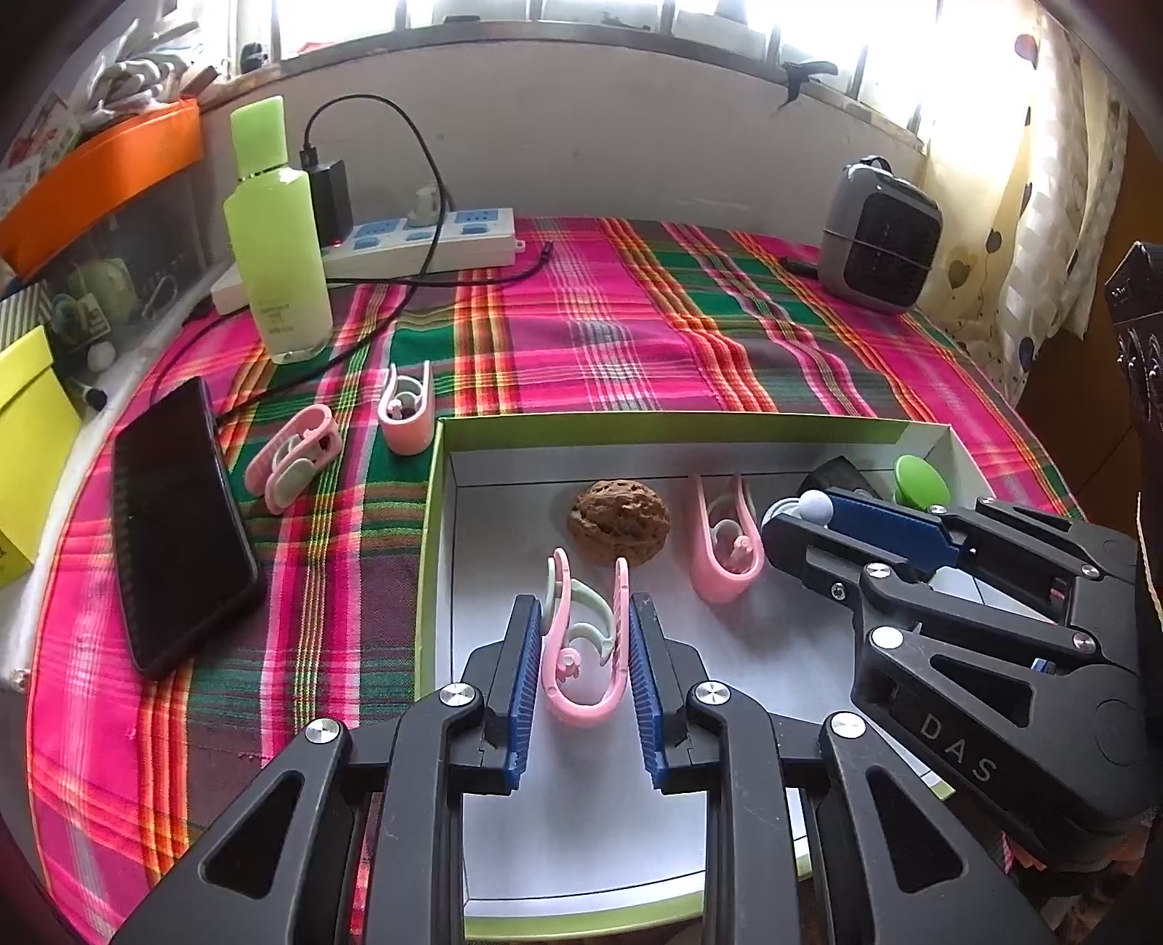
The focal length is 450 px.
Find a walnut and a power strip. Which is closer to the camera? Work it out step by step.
Walnut: at (616, 520), depth ≈ 13.4 cm
Power strip: at (474, 238), depth ≈ 27.0 cm
Depths: 13.4 < 27.0
Closer: walnut
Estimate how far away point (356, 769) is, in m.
0.06
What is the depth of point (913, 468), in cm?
15.2
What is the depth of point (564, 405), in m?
0.20
